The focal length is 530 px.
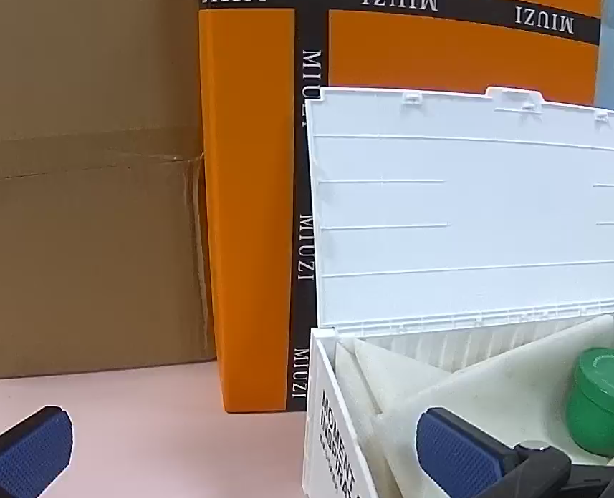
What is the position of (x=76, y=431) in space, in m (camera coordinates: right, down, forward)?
(-0.135, 0.108, 0.283)

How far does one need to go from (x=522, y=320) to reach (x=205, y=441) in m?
0.182

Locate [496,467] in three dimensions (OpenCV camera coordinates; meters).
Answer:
(0.041, 0.045, 0.102)

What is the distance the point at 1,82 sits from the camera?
0.804 feet

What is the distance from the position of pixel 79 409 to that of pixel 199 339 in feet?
0.300

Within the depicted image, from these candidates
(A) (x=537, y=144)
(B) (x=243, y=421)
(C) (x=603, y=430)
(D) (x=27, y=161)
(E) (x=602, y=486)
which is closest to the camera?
(E) (x=602, y=486)

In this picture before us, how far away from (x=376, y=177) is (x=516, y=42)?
0.104m

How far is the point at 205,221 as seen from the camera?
305 millimetres

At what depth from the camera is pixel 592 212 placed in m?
0.246

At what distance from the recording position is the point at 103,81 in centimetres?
26.1

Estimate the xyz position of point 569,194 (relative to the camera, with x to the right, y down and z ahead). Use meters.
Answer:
(0.131, -0.028, 0.244)

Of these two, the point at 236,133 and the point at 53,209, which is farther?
the point at 53,209

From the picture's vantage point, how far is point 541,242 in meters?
0.240

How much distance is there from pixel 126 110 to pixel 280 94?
9.2cm

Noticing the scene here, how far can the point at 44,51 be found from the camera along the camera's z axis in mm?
246

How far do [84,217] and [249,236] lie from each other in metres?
0.103

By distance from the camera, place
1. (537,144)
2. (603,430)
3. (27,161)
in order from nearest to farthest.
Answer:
1. (603,430)
2. (537,144)
3. (27,161)

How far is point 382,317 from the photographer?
0.225 m

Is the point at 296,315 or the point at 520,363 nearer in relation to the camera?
the point at 520,363

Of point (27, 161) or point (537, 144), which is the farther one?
point (27, 161)

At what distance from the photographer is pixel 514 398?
21.2 cm

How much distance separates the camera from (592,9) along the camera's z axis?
0.233m

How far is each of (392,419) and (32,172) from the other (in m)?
0.227
